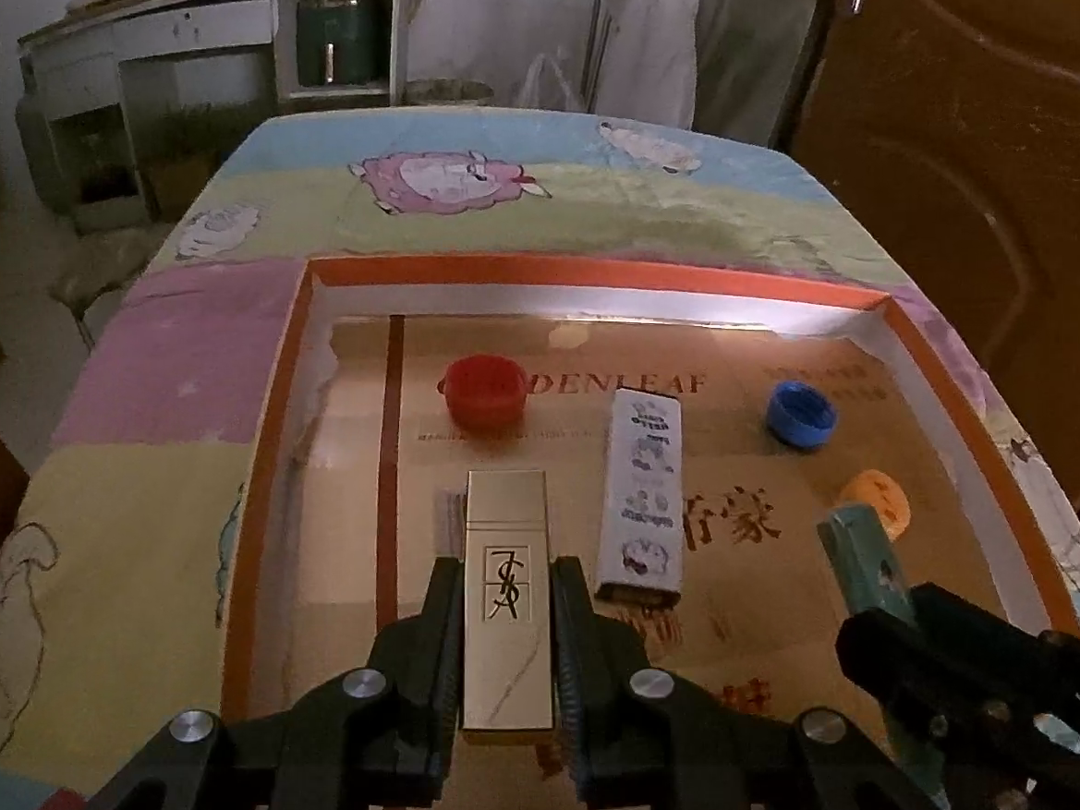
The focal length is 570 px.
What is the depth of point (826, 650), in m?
0.16
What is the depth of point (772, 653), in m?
0.16
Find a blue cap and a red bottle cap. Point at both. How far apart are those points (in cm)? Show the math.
Blue cap: at (801, 417), depth ≈ 21.0 cm
Red bottle cap: at (482, 388), depth ≈ 20.5 cm
Offset in the image plane ≈ 12.9 cm
Depth offset = 21.0 - 20.5 = 0.5 cm
Straight-line distance = sqrt(offset in the image plane^2 + depth offset^2) = sqrt(12.9^2 + 0.5^2) = 12.9 cm
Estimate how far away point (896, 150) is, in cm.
63.5
